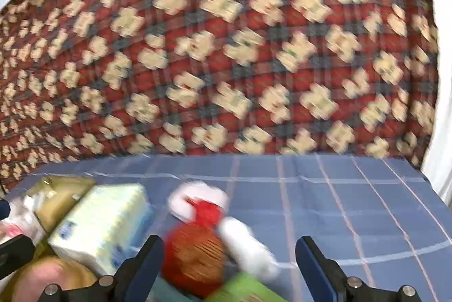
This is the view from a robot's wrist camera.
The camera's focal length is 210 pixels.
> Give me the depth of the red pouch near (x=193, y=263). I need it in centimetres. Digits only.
17.4
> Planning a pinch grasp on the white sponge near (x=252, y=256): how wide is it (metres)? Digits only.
0.031
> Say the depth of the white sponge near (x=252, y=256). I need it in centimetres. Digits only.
19.3
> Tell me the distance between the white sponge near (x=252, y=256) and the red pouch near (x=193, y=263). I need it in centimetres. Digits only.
5.7
